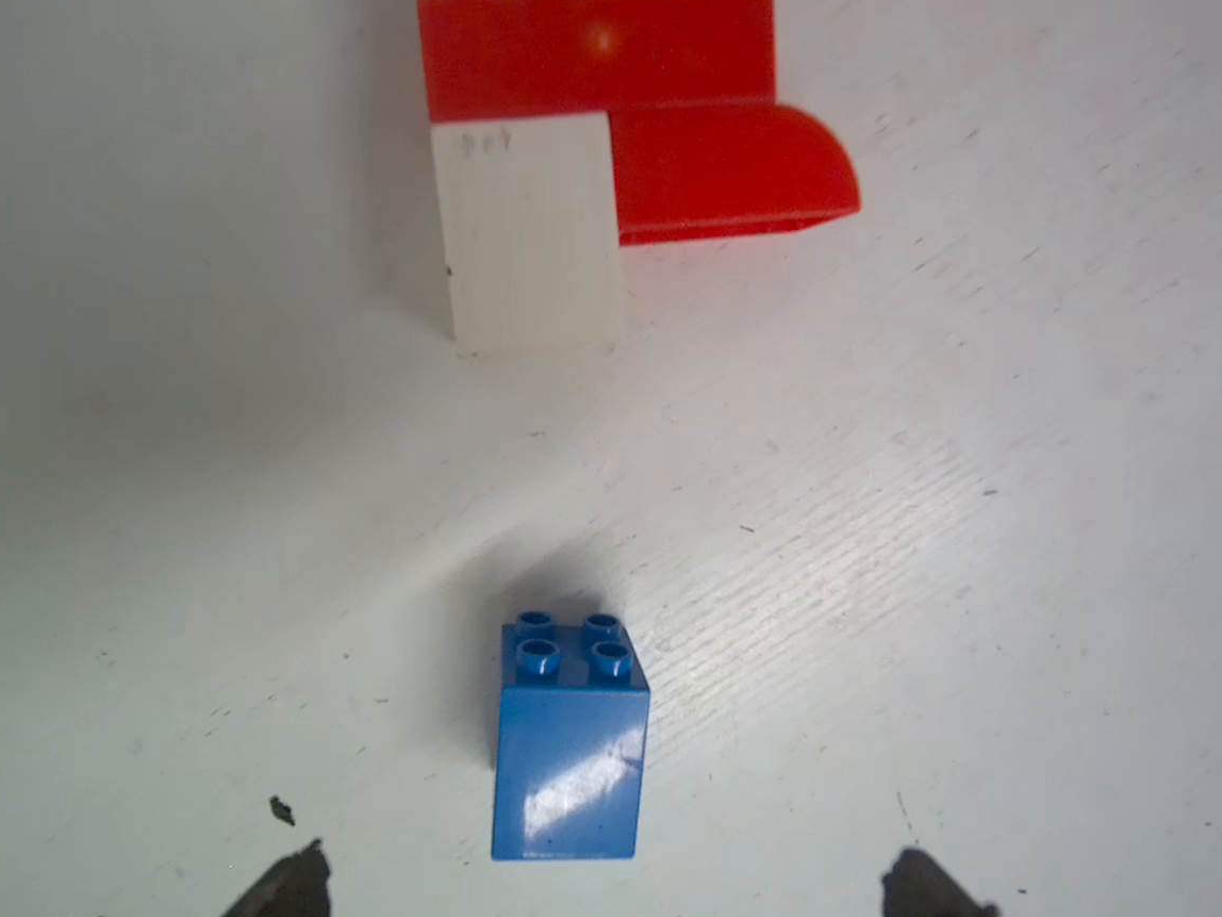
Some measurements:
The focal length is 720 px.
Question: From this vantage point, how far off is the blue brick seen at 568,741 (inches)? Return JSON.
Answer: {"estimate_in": 5.9}

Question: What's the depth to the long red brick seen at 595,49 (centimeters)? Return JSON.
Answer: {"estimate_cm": 12.8}

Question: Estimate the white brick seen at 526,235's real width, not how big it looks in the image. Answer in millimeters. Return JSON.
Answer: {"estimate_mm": 32}

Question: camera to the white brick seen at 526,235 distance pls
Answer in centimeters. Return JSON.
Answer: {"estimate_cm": 13.2}

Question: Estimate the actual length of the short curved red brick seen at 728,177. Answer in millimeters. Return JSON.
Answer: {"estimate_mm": 45}

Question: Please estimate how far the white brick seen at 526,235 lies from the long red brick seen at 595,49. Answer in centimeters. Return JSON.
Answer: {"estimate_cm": 3.3}

